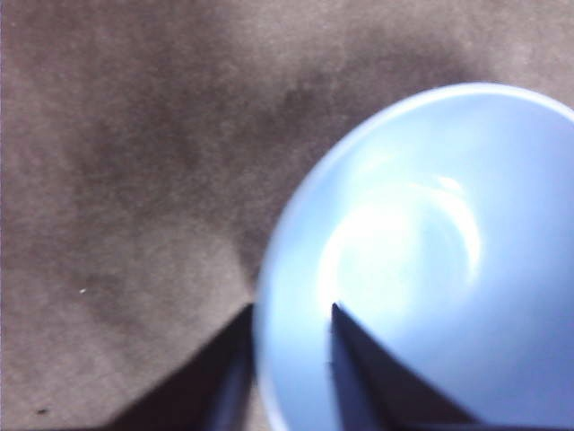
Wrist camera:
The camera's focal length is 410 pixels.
Query: What is the depth value of point (x=546, y=226)? Roughly is fine.
Result: 6 inches
Query: What's the length of the vector from point (x=495, y=251) to point (x=151, y=207)? Roughly is fine.
Result: 5 inches
Query: Checking: how far is point (x=495, y=251) from my camera right now? Roughly is fine.
Result: 7 inches
Query: In the actual world, point (x=160, y=106) is how far from point (x=546, y=226)? Roughly is fine.
Result: 6 inches
Query: Are the camera and point (x=151, y=207) separated by more than 2.9 inches?
Result: yes
Query: Between point (x=81, y=45) and point (x=497, y=384), how far is it? Roughly is fine.
Result: 8 inches
